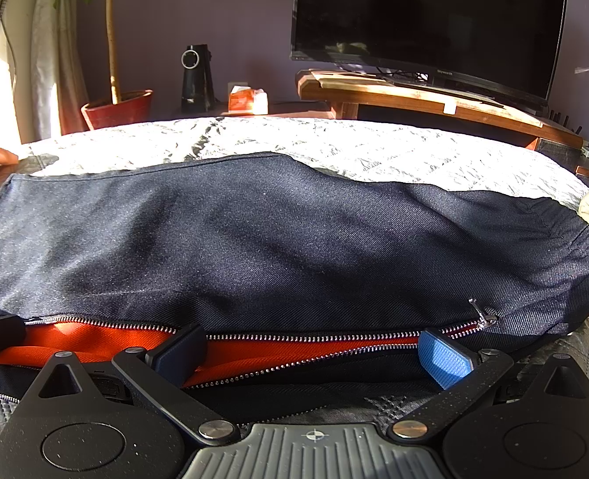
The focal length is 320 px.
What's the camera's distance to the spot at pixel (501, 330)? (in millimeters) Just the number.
138

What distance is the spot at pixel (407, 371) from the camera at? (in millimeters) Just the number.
132

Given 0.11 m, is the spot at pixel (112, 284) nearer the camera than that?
No

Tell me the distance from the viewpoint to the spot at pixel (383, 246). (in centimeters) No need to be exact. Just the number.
21

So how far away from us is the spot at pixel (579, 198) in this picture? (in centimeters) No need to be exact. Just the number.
34

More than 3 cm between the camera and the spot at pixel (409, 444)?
Yes

